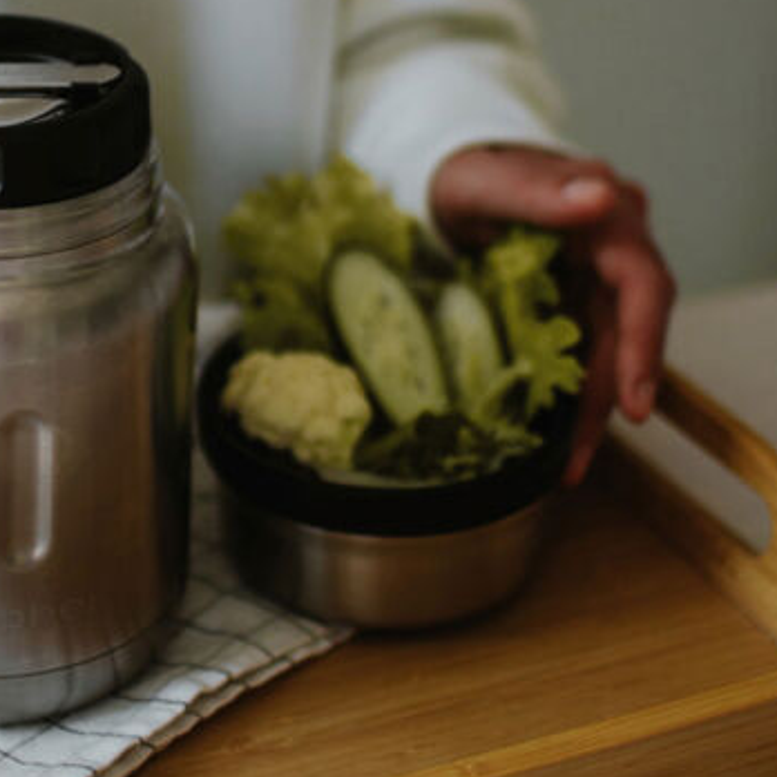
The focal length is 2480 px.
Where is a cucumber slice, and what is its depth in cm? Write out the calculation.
Location: (387, 336)
Edge pixels: (344, 253), (423, 411)
Apparent span = sqrt((423 - 344)^2 + (411 - 253)^2) = 177 px
Physical span ≈ 4.8 cm
Distance from the camera = focal length * physical span / apparent span = 2480 * 4.8 / 177 = 67.3 cm
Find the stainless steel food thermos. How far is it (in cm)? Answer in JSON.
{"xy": [5, 371], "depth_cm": 55.0}
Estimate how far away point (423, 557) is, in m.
0.617
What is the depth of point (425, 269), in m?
0.741
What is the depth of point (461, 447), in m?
0.630
